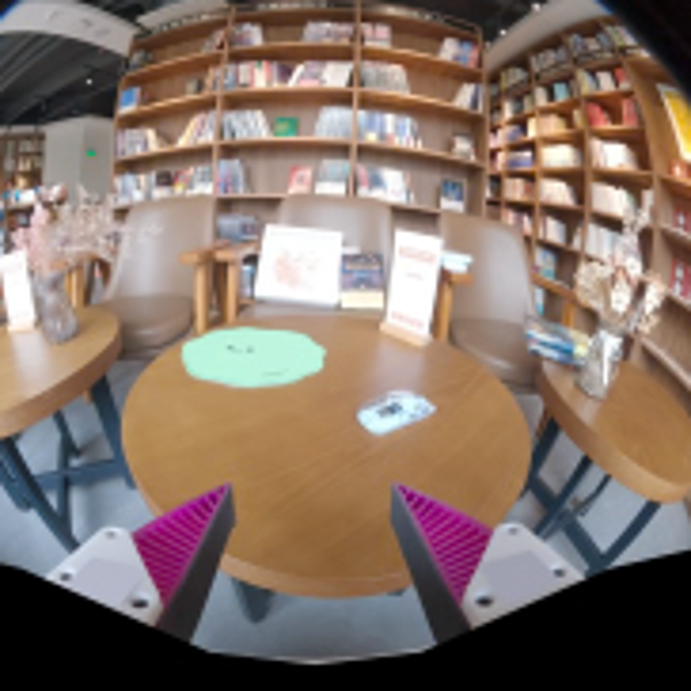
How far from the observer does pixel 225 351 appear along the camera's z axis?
562mm

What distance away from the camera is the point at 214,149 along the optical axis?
174.3cm

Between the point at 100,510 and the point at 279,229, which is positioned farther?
the point at 279,229

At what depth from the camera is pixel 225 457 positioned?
1.105 ft

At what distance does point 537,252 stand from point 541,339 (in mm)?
2642

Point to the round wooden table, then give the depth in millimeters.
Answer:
[309,453], 363 millimeters

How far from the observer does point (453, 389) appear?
1.724ft

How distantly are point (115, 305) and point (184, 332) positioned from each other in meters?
0.380

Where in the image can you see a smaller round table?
[5, 377]

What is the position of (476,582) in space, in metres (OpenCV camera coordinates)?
(0.039, 0.066, 0.071)

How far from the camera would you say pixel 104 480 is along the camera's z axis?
30.44 inches

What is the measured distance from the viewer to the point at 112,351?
53.8cm

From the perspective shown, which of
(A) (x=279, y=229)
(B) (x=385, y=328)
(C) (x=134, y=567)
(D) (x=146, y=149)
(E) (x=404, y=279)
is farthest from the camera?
(D) (x=146, y=149)

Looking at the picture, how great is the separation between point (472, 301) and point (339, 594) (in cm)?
121.1

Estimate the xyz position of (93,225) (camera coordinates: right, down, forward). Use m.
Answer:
(-0.482, -0.245, 0.475)

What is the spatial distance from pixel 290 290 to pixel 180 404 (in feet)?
2.613

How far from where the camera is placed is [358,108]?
5.997 feet

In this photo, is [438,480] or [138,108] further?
[138,108]

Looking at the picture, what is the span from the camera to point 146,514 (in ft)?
2.353
